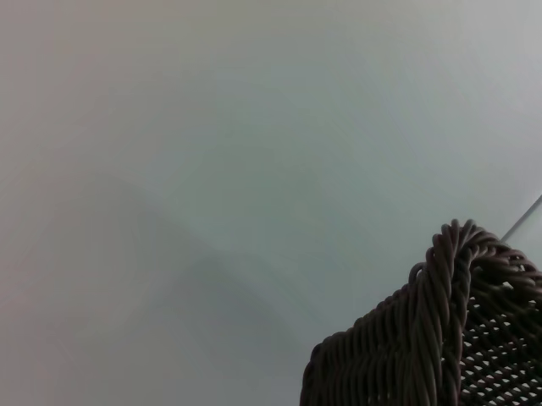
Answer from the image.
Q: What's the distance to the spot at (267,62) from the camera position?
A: 24.8 cm
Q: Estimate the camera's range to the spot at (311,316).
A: 33.7 cm
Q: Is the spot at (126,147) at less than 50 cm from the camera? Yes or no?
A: yes
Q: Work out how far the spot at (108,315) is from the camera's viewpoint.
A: 26.6 cm
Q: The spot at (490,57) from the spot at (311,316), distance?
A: 19.6 cm
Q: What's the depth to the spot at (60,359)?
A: 26.4 cm
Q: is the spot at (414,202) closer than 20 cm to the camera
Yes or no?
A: no
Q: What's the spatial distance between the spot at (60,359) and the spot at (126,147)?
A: 11.6 cm
